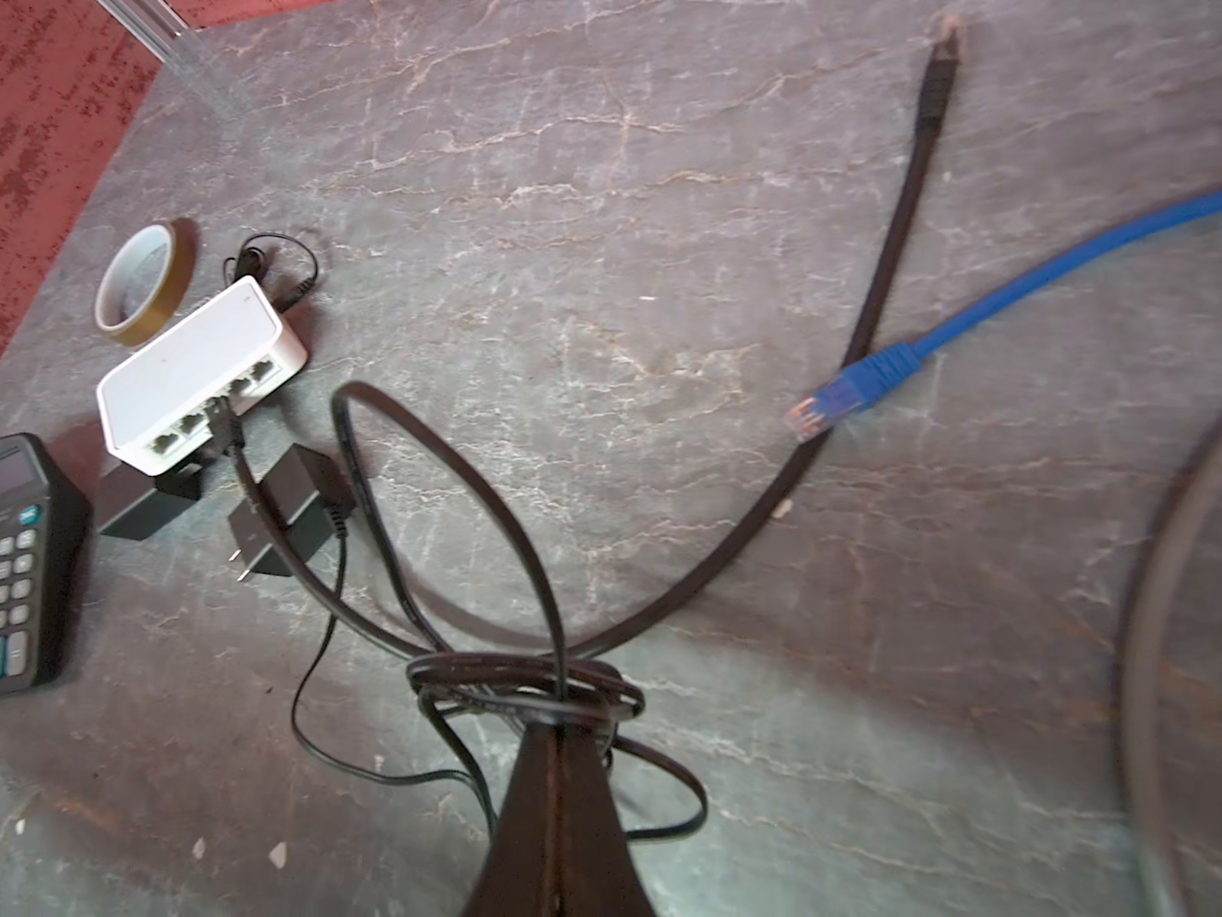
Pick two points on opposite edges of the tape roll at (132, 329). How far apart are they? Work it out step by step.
True size ≈ 8.5 cm
Edges: (110, 336), (177, 232)
Size in the image = sqrt((177 - 110)^2 + (336 - 232)^2) = 124 px
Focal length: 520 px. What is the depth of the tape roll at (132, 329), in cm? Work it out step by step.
Depth = focal length * true size / size in the image = 520 * 8.5 / 124 = 35.6 cm
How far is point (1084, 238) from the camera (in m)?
0.17
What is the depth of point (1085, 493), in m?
0.15
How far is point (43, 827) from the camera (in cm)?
27.5
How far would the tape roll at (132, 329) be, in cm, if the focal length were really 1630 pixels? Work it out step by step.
Depth = focal length * true size / size in the image = 1630 * 8.5 / 124 = 111.7 cm
